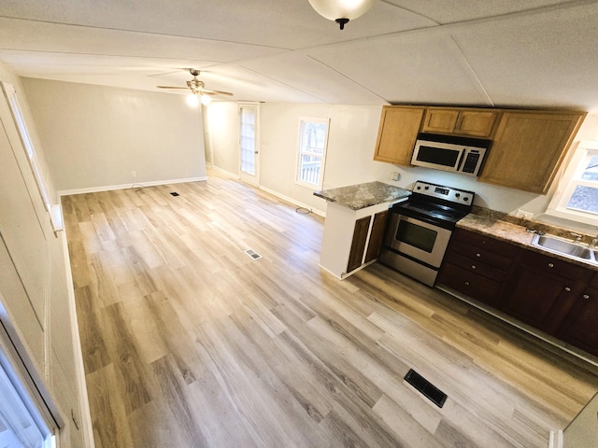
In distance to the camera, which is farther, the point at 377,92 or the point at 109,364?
the point at 377,92

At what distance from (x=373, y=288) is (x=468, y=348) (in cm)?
103

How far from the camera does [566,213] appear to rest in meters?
2.41

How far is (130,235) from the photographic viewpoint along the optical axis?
3680 mm

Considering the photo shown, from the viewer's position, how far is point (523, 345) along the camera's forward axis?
2332mm

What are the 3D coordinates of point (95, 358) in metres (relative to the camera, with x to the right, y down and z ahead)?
(-1.57, 1.04, 1.88)

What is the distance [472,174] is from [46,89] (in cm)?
678

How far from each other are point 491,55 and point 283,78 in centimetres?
204

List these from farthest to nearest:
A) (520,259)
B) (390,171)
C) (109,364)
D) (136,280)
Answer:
(390,171) > (136,280) > (520,259) > (109,364)

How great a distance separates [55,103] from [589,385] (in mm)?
8024

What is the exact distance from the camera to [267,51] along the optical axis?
198cm

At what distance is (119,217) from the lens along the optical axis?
4199 millimetres

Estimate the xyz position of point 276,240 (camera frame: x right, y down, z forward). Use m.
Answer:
(-0.36, 0.26, 3.88)

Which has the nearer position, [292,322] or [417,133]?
[292,322]

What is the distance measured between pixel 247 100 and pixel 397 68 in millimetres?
4533

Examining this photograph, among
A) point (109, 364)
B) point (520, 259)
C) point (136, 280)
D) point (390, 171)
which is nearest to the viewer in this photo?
point (109, 364)

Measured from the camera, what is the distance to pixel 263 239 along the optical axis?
153 inches

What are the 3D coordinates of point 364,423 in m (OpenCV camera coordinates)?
(0.44, 1.34, 1.63)

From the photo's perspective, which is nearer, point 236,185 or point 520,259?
point 520,259

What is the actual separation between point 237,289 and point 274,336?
77cm

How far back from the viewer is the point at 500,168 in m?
2.50

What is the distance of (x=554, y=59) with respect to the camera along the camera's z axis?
4.65 feet

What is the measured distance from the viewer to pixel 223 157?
24.3 feet
